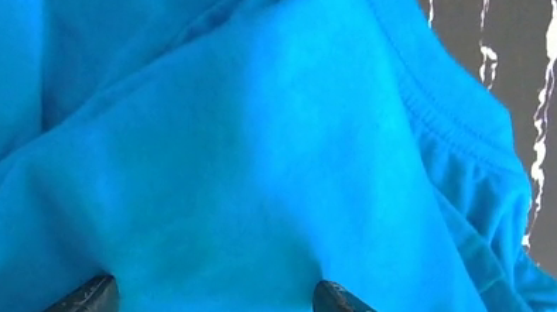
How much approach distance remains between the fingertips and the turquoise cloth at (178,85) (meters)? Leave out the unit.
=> 0.025
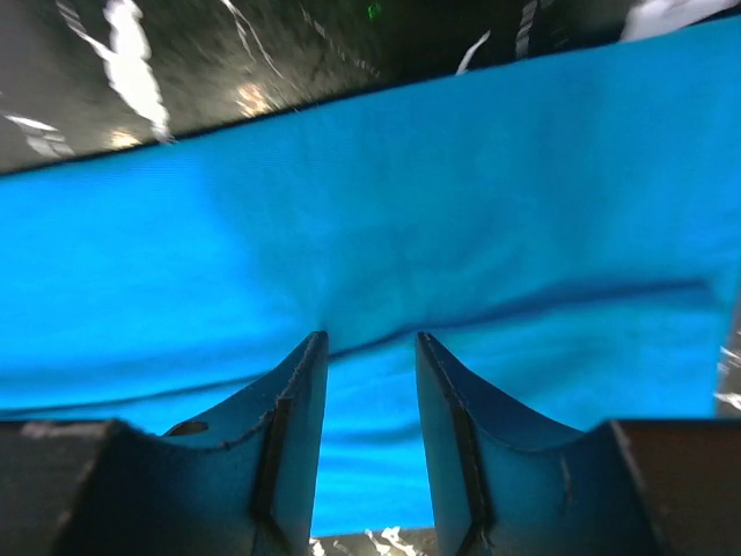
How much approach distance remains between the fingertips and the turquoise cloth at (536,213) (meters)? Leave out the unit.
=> 0.013
